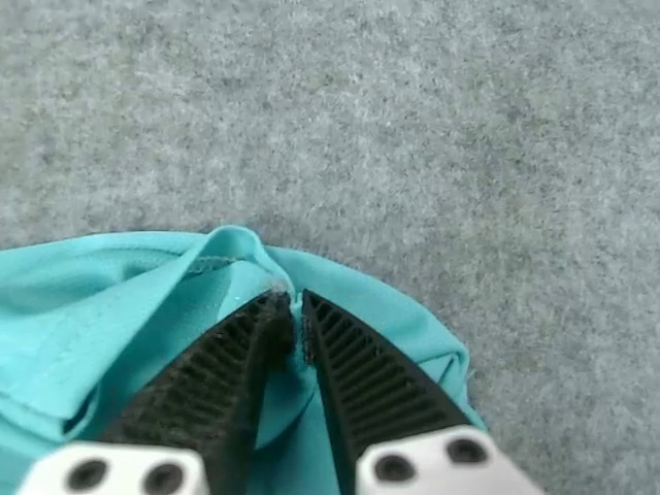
(1) Pixel 368,333 is how far from the camera? Give it in meters.
Solution: 0.11 m.
(2) Tell me which of pixel 438,396 and pixel 525,399 is more distant from the lens.
Solution: Pixel 525,399.
(3) Tell me the distance from the viewpoint to pixel 142,127. Give it in meters.
Solution: 0.15 m.
